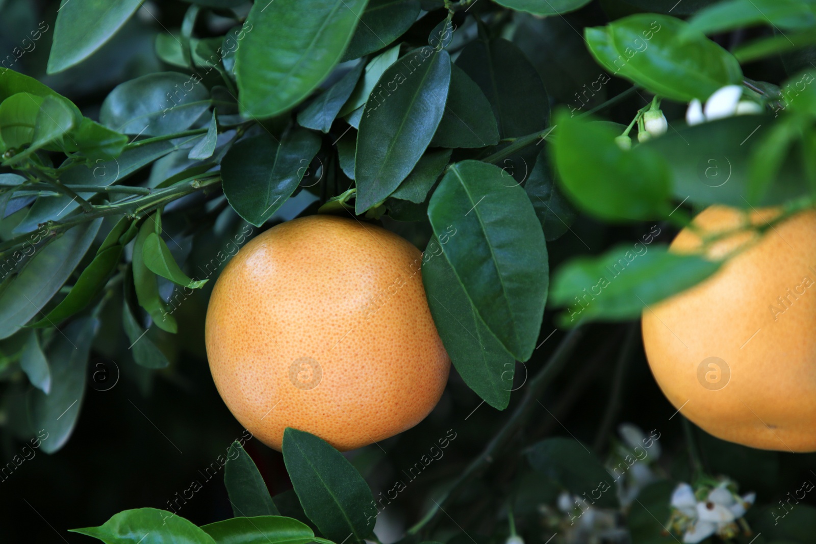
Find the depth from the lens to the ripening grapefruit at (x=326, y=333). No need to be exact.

about 46 cm

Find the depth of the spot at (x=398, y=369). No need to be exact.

about 47 cm

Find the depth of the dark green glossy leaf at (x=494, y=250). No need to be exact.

about 43 cm

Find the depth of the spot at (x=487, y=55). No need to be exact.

about 55 cm

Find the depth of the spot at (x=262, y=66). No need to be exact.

about 39 cm

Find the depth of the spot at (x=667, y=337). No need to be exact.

about 43 cm

